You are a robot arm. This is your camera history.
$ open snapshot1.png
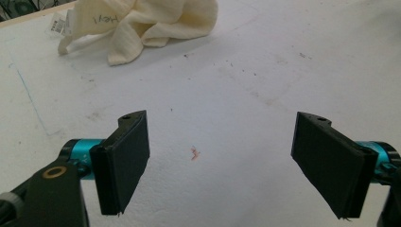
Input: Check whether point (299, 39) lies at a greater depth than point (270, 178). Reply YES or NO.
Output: YES
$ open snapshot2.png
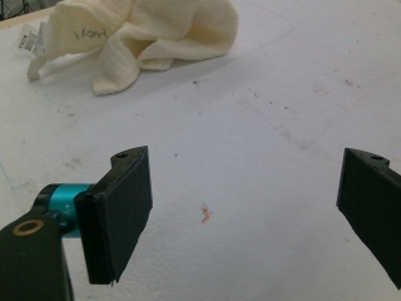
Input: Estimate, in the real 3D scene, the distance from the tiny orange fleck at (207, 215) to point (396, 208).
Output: Somewhere around 4.7 inches.
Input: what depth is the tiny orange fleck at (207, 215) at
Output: About 6.9 inches.
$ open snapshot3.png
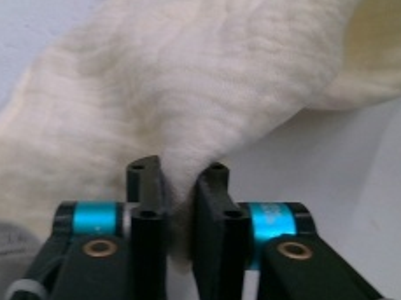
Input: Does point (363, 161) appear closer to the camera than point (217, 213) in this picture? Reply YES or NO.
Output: NO
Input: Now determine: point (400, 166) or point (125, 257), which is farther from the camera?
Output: I'd go with point (400, 166).
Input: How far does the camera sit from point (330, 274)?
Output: About 2.7 inches from the camera.
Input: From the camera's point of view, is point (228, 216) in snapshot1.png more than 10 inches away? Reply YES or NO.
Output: NO
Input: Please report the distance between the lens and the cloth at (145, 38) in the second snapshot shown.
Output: Approximately 10.1 inches.
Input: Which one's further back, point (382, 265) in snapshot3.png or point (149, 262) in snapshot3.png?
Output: That would be point (382, 265) in snapshot3.png.
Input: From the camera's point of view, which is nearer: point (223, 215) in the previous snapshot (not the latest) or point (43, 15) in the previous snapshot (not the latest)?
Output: The nearer one is point (223, 215) in the previous snapshot (not the latest).
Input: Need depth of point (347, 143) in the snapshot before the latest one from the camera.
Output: That's 8.1 inches.
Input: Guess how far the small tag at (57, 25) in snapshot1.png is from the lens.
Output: Depth: 11.2 inches.
